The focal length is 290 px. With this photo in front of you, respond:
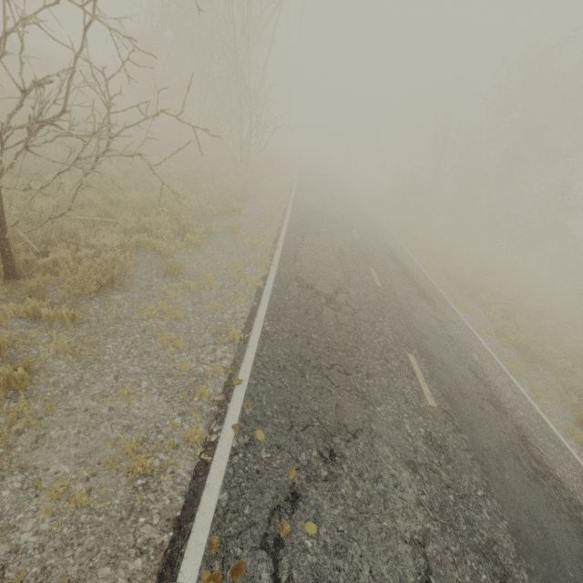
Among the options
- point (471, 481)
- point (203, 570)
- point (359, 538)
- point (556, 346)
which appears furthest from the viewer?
point (556, 346)

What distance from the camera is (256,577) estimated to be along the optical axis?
8.79ft

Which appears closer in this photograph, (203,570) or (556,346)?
(203,570)

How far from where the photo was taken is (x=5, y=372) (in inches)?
129

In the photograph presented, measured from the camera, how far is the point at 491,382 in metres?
7.36

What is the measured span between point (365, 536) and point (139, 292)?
521cm

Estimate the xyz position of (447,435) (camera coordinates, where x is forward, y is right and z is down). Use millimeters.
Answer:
(5047, 2705, 2500)

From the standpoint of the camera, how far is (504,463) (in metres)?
5.02

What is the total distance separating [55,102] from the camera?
4766 millimetres

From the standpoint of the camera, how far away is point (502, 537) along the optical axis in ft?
12.5

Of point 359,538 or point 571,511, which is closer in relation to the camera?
point 359,538

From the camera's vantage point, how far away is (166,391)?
4117mm

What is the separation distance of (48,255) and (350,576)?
715 cm

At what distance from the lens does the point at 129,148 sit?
12922mm

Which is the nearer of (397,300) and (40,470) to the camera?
(40,470)

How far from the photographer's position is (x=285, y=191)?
1869cm

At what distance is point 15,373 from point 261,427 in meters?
2.96

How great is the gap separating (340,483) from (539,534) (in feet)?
10.1

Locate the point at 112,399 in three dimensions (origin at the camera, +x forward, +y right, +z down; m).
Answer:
(3.75, -2.30, 1.39)

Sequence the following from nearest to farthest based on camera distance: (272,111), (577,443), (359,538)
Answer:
1. (359,538)
2. (577,443)
3. (272,111)

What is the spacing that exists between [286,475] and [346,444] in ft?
3.51
